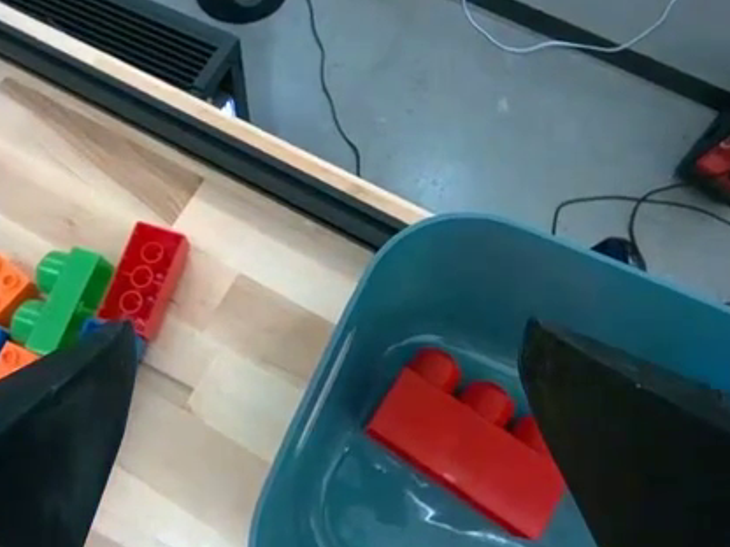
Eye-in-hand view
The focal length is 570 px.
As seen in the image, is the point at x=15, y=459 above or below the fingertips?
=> In the image, the point at x=15, y=459 is below the fingertips.
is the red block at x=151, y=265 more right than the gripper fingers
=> No.
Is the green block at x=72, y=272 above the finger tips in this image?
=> Yes.
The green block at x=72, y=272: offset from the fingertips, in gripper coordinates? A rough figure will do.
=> Shift 5 inches to the left, 3 inches down and 8 inches forward.
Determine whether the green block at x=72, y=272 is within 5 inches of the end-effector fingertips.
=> No.
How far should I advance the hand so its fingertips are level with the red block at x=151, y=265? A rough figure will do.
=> Approx. 9 inches.
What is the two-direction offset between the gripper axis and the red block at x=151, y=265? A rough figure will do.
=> In the gripper's own frame, pointing the fingers straight at the red block at x=151, y=265 calls for a shift of 4 inches to the left and 3 inches down.
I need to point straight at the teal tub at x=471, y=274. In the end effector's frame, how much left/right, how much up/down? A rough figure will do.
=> The sideways and vertical offset from the gripper's axis to the teal tub at x=471, y=274 is 3 inches to the right and 2 inches down.
